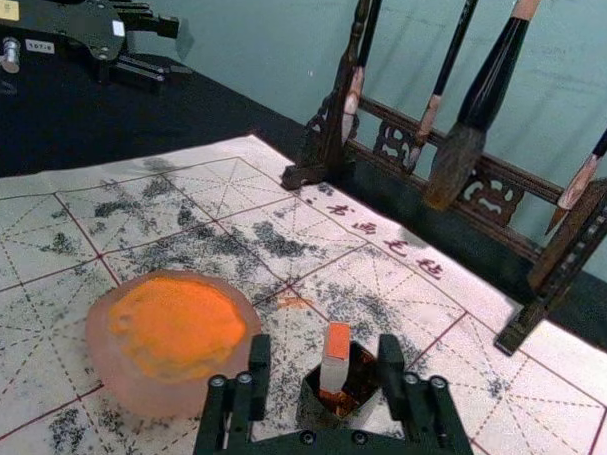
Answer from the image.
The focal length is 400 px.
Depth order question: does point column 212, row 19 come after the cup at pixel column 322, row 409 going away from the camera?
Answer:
yes
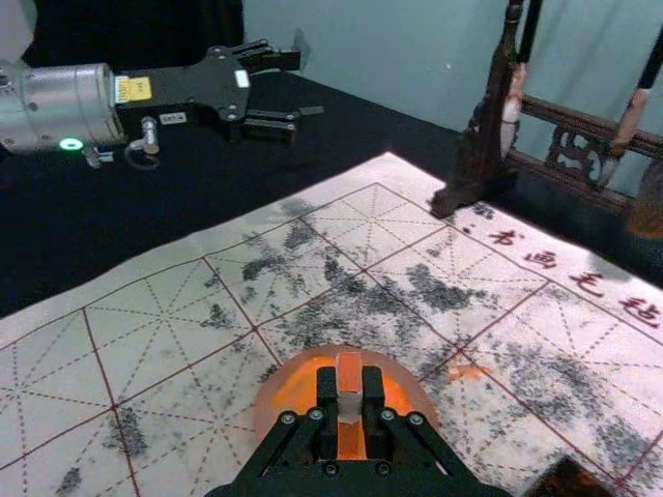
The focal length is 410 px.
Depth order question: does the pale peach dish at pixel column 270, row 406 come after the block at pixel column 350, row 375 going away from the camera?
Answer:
yes
